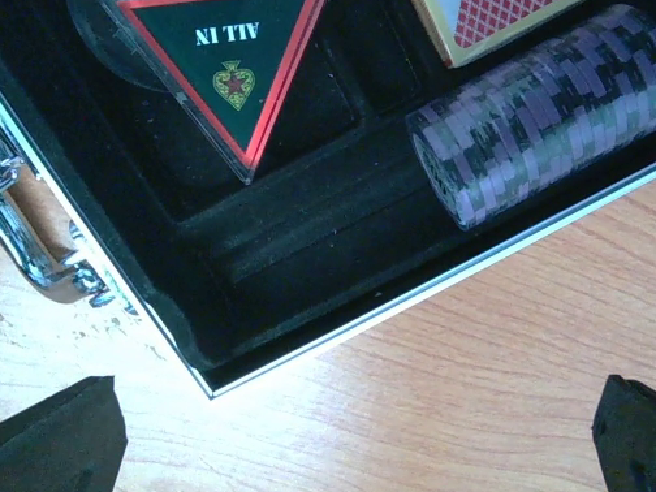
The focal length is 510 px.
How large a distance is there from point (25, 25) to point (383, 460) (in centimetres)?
20.0

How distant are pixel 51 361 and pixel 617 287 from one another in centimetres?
22.2

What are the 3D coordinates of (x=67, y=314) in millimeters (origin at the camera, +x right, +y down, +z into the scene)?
(-97, 25, 196)

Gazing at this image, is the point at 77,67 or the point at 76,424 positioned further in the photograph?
the point at 77,67

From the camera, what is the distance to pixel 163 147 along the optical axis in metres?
0.173

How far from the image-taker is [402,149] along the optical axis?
17.2cm

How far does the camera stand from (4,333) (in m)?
0.197

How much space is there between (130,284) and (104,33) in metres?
0.078

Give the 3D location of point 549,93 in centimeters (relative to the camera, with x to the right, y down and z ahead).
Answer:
(6.0, -4.2, 13.3)

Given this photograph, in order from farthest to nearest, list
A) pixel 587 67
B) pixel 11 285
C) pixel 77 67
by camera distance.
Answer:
pixel 11 285, pixel 77 67, pixel 587 67

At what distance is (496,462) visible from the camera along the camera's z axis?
0.711 ft

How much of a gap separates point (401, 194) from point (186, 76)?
8.0cm

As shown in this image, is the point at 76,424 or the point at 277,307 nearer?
the point at 76,424

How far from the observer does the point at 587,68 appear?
13.2 cm

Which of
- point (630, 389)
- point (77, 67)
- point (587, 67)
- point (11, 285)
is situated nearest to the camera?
point (630, 389)

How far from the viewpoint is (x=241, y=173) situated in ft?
0.517

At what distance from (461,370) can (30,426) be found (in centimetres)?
16.4

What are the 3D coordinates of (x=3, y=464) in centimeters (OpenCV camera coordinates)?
(-4.1, 2.8, 6.7)

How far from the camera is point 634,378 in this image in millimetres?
207

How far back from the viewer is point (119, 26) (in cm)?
14.7

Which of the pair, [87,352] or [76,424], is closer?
[76,424]

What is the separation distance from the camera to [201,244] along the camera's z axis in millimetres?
178
